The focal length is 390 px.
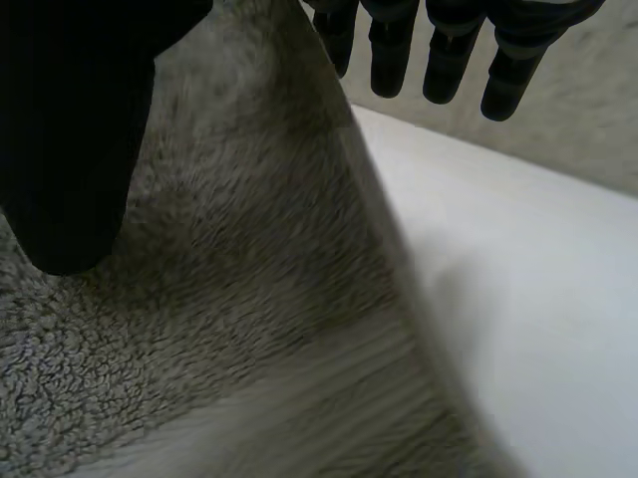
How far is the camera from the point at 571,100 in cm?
46.5

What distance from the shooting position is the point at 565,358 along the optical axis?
290mm

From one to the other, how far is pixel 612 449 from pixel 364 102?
1.745 feet

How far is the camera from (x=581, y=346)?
0.978 feet

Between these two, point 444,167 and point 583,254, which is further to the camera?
point 444,167

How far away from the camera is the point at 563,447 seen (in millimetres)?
244

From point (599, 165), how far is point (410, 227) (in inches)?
10.37

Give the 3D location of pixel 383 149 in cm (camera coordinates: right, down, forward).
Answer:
(8.8, -11.1, 50.8)

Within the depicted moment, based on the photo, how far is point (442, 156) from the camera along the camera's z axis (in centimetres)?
50.2

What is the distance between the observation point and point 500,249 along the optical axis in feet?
1.243

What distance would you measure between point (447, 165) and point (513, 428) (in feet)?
1.038

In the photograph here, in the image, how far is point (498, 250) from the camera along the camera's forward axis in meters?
0.378

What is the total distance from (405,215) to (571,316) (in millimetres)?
174

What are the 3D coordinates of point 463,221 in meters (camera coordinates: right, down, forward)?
(0.154, -0.015, 0.410)

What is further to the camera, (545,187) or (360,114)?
(360,114)

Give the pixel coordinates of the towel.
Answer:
(249, 299)

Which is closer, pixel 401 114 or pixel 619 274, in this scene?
pixel 619 274

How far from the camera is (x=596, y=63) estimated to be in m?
0.441
